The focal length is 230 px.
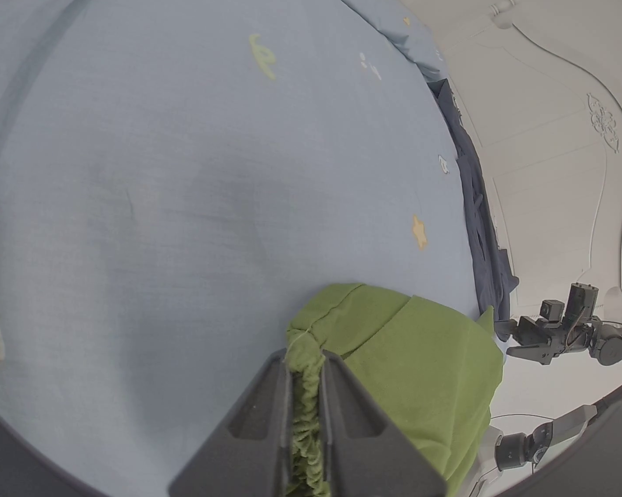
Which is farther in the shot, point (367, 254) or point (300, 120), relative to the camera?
point (367, 254)

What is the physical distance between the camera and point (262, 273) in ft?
0.37

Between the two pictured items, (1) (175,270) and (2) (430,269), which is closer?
(1) (175,270)

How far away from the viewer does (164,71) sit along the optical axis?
8.9cm

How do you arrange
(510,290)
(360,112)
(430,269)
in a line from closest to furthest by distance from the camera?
(360,112) → (430,269) → (510,290)

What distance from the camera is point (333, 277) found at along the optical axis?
0.14m

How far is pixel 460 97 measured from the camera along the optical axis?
2.530ft

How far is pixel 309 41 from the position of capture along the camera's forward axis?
18.2cm

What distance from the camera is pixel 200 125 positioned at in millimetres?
101

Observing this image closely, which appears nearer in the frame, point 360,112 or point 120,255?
point 120,255

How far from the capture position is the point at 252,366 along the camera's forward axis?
3.98 inches

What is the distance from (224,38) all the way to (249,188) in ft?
0.40

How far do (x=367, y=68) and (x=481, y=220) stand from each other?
46.9 centimetres

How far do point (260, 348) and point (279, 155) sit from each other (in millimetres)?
109

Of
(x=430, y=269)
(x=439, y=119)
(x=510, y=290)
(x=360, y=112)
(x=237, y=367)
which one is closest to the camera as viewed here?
(x=237, y=367)

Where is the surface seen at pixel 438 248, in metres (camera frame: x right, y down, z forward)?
(0.166, 0.002, 0.274)

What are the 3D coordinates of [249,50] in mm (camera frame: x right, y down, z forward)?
(-45, -146, 130)

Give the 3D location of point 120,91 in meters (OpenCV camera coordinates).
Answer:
(-0.092, -0.075, 0.074)

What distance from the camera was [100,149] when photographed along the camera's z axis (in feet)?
0.23

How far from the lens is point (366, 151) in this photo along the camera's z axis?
0.652 ft

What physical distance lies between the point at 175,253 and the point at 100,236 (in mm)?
32

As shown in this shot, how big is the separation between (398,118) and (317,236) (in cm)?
25.2

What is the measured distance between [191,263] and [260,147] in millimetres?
77
